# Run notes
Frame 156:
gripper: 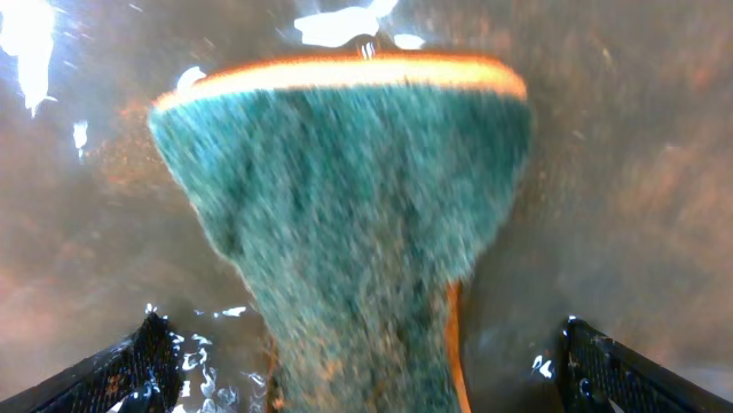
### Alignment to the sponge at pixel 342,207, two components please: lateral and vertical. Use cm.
left by 0, then up by 4

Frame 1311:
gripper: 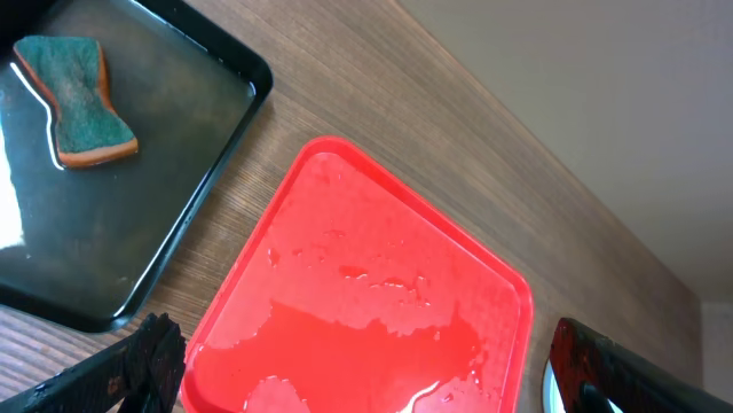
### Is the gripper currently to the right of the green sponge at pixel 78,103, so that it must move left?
Yes.

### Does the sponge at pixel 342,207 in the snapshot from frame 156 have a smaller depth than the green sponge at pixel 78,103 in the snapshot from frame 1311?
Yes.

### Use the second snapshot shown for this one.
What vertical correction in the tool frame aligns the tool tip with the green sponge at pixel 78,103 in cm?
up by 2

